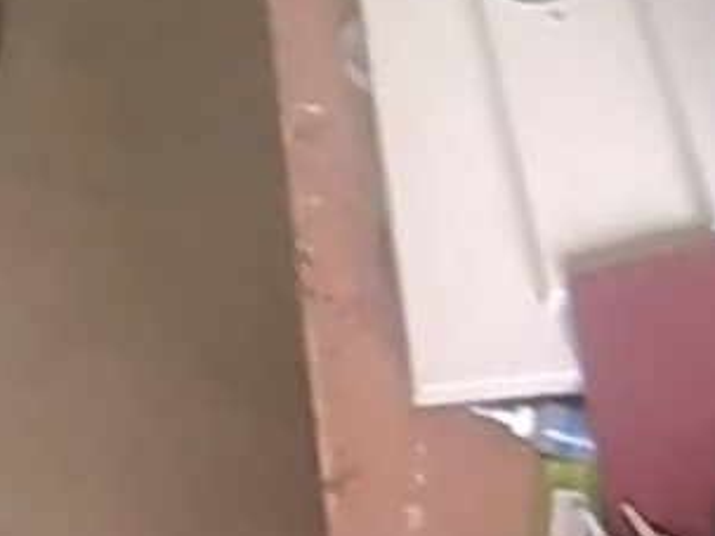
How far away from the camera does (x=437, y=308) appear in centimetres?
55.5

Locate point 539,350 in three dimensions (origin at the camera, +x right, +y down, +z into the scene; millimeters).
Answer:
(66, 30, 545)

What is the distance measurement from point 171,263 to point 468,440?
0.920m

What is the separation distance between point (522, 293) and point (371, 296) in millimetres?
73

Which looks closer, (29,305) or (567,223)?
(567,223)

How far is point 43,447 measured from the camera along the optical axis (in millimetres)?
1418

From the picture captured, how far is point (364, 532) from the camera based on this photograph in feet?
1.817

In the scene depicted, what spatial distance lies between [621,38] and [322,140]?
132 millimetres

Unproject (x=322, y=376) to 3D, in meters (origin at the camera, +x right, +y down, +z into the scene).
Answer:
(-0.014, 0.042, 0.583)

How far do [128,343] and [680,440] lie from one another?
94.2 cm

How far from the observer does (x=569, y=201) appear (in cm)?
55.0

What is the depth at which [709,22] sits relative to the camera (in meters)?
0.570

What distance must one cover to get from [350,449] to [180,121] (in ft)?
3.191

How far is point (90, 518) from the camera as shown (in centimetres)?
137.5

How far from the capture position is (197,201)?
146.5cm

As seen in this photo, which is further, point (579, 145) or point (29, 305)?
point (29, 305)

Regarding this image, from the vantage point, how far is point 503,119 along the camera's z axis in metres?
0.577

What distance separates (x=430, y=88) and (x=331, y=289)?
91 millimetres

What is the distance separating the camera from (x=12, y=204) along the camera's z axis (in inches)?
59.50

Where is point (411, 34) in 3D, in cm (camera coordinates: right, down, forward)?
(2.3, -9.7, 61.7)
